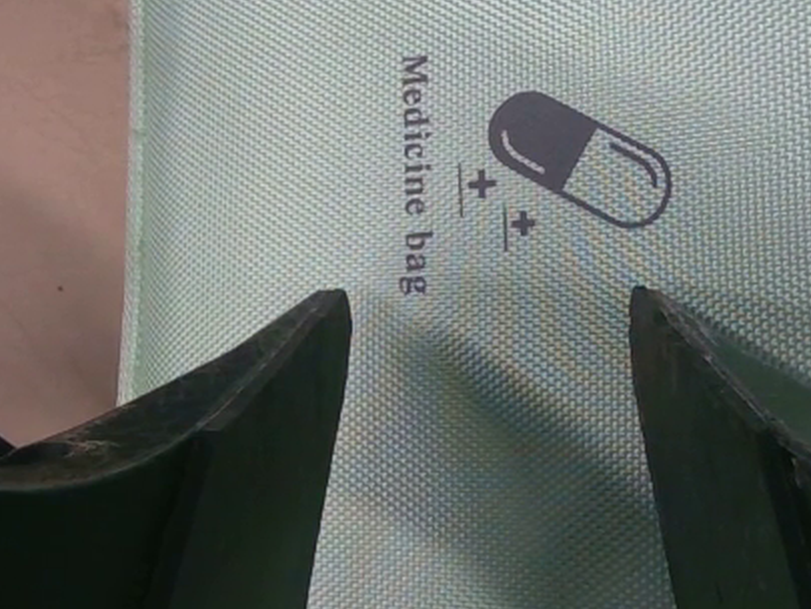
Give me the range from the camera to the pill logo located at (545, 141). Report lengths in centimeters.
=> The depth is 15.9 centimeters.
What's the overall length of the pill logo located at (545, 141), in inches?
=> Estimated 1.6 inches.
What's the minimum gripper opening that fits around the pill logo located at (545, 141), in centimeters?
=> About 1.6 centimeters.
